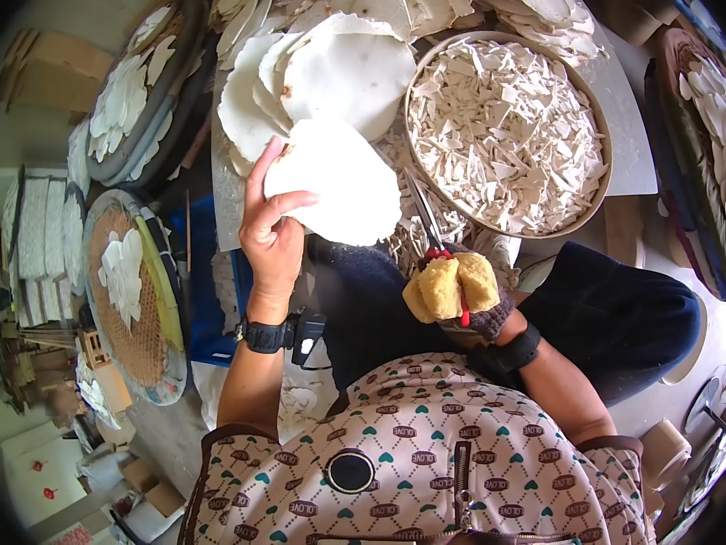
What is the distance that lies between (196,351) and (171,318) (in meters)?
0.239

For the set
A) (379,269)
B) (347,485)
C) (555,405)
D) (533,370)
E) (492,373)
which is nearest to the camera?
(347,485)

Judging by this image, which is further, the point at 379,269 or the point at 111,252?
the point at 111,252

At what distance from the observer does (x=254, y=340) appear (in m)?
0.281

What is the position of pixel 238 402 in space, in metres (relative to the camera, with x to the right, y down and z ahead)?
(-0.147, 0.155, 0.284)

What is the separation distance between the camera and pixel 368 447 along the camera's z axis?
18.4 centimetres

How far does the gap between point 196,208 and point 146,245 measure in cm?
27.3

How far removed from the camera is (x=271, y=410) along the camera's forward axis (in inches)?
12.28

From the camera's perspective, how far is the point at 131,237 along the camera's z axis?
2.300 ft

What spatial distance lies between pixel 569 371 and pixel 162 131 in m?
1.158

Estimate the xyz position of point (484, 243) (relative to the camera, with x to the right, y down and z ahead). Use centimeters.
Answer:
(22.1, -5.2, 47.6)

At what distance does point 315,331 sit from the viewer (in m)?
0.313

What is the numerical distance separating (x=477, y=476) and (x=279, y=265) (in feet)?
0.836

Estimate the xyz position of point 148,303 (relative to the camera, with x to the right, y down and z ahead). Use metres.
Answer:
(-0.739, 0.112, 0.755)

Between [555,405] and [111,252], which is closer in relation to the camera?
[555,405]

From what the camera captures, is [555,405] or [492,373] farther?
[492,373]

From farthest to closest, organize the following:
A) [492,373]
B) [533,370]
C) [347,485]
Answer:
[492,373] > [533,370] > [347,485]

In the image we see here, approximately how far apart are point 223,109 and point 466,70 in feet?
1.259

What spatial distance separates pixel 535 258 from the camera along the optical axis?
2.099 ft

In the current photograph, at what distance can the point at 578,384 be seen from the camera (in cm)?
23.5

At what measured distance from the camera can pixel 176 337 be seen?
2.409 feet

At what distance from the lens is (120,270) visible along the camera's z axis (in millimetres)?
722

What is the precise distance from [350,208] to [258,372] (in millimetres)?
206
